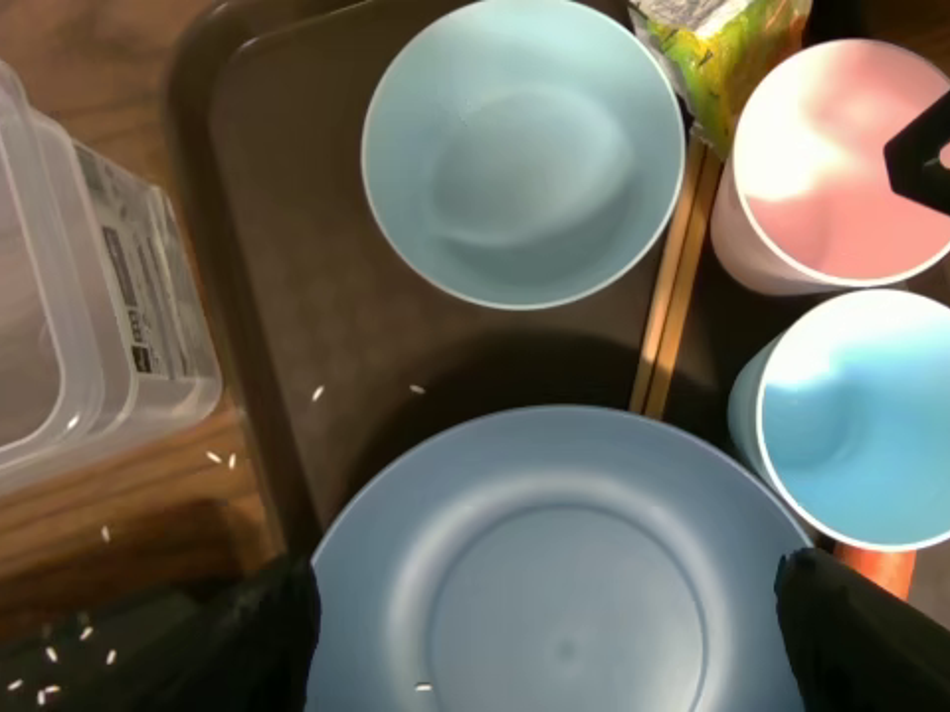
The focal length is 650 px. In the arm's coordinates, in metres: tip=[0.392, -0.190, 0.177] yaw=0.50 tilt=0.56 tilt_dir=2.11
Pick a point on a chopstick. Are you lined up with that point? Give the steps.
Chopstick: at (665, 297)
Spot straight below the gripper: (555, 481)
Error right in the image ≈ 0.046 m
Error up in the image ≈ 0.078 m
Image right, in the arm's axes = (cos(yaw), sin(yaw)) = (cos(0.50), sin(0.50)) = (0.878, 0.479)
Image up, in the arm's axes = (-sin(yaw), cos(yaw)) = (-0.479, 0.878)
Move = error right · image right + error up · image up = 0.046 · (0.878, 0.479) + 0.078 · (-0.479, 0.878) = (0.003, 0.091) m
Target = tip + move = (0.392, -0.190) + (0.003, 0.091) = (0.395, -0.099) m
Distance to move = √(0.003² + 0.091²) = 0.091 m
Lined up (within 0.02 m)? 0.091 ≥ 0.02, so no
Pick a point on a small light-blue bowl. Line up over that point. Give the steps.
Small light-blue bowl: at (519, 147)
Spot straight below the gripper: (555, 481)
Error right in the image ≈ -0.017 m
Error up in the image ≈ 0.145 m
Image right, in the arm's axes = (cos(yaw), sin(yaw)) = (cos(0.50), sin(0.50)) = (0.878, 0.479)
Image up, in the arm's axes = (-sin(yaw), cos(yaw)) = (-0.479, 0.878)
Move = error right · image right + error up · image up = -0.017 · (0.878, 0.479) + 0.145 · (-0.479, 0.878) = (-0.084, 0.119) m
Target = tip + move = (0.392, -0.190) + (-0.084, 0.119) = (0.308, -0.071) m
Distance to move = √((-0.084)² + 0.119²) = 0.146 m
Lined up before the move (within 0.02 m)? 0.146 ≥ 0.02, so no
